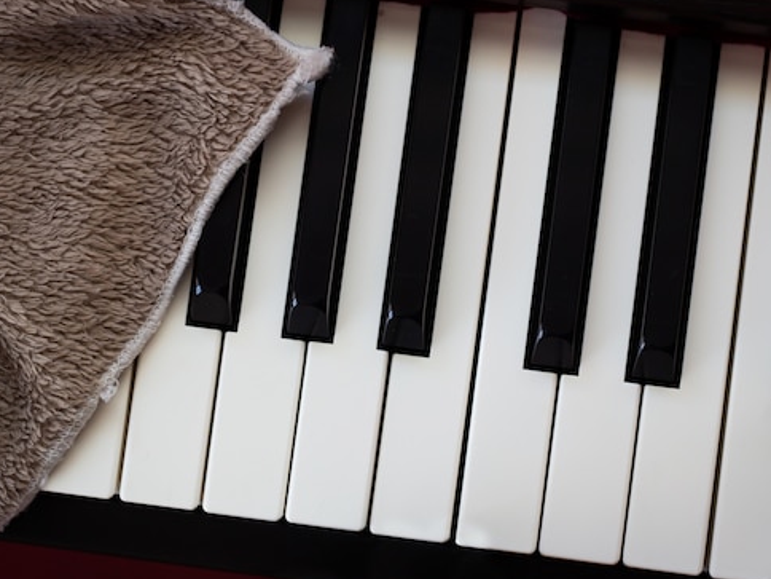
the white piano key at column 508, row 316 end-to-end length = 146mm
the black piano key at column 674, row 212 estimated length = 94mm
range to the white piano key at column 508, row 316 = 451mm
